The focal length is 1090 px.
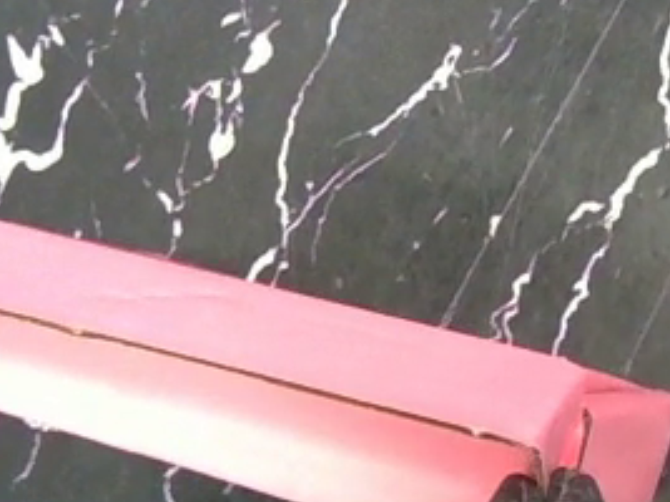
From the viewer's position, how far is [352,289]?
0.821 feet

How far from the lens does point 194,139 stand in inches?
10.67

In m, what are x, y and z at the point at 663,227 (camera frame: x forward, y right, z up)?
(0.220, 0.068, 0.006)

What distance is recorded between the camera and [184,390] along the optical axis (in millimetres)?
175

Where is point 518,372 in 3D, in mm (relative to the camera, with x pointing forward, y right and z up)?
(164, 28, -18)

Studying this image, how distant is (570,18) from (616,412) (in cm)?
10.0

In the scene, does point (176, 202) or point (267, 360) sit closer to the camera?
point (267, 360)

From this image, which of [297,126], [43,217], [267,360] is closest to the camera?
[267,360]

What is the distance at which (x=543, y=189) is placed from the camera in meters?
0.23

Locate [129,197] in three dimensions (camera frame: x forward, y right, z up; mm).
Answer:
(277, -46, 12)

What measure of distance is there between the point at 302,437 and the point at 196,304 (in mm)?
32

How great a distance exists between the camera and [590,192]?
0.748ft

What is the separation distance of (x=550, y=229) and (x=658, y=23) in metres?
0.05

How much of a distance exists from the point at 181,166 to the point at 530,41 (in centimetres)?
8.7

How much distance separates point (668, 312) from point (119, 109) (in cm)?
14.0

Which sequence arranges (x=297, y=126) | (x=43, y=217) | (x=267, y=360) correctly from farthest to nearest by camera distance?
(x=43, y=217) > (x=297, y=126) > (x=267, y=360)

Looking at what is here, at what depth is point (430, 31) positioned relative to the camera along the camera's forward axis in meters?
0.25

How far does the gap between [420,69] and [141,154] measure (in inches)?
2.81

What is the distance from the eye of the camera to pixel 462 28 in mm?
244

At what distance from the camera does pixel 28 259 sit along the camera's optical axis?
0.20m

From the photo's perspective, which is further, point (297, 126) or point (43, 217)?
point (43, 217)

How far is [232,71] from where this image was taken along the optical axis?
268 mm
